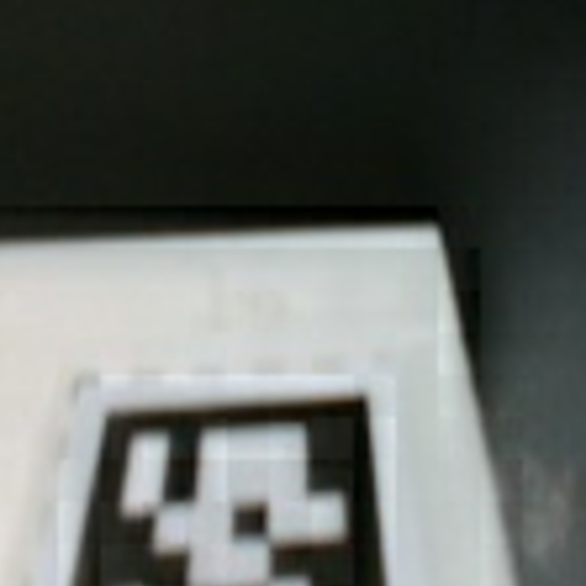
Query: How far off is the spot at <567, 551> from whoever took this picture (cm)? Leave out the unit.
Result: 9.9
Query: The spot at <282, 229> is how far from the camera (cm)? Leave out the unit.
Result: 9.1
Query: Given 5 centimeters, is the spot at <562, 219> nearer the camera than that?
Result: no
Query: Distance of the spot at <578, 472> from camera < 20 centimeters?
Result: yes
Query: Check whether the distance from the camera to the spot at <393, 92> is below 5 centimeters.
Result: no
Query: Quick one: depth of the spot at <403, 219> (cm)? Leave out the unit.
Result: 9.1
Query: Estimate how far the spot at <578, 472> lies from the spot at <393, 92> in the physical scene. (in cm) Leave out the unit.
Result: 3.4
